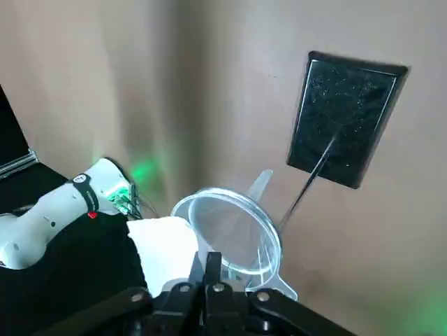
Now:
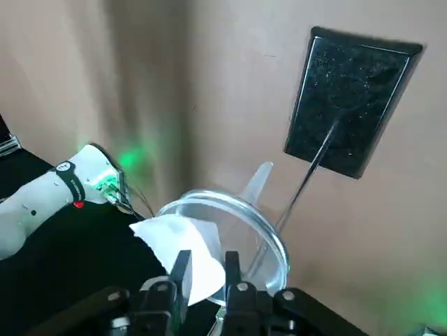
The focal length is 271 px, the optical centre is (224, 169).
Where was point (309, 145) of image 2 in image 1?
[309, 157]
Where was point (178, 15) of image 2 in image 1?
[189, 41]
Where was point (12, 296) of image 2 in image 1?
[28, 303]
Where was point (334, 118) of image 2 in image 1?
[332, 132]
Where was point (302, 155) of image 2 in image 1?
[302, 166]
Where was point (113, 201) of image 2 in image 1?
[125, 212]
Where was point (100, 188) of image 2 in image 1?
[112, 200]
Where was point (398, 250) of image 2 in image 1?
[398, 258]
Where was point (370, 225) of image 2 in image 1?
[370, 233]
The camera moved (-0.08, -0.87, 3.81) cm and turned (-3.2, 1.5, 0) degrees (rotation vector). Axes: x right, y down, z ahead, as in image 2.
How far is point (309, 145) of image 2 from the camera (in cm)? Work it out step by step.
Match in image 1: (309, 157)
Lens distortion: small
Without the rotation = (309, 157) rotated by (3.2, -1.5, 0) degrees = (302, 142)
Parallax in x = 302 - 309 = -7 px, too small to triangulate
Depth ≈ 45.5 cm
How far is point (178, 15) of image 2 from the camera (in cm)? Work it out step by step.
Match in image 1: (189, 41)
Lens distortion: small
Without the rotation = (189, 41) rotated by (3.2, -1.5, 0) degrees = (181, 21)
Parallax in y = 21 - 15 = 6 px, too small to triangulate
Depth ≈ 46.5 cm
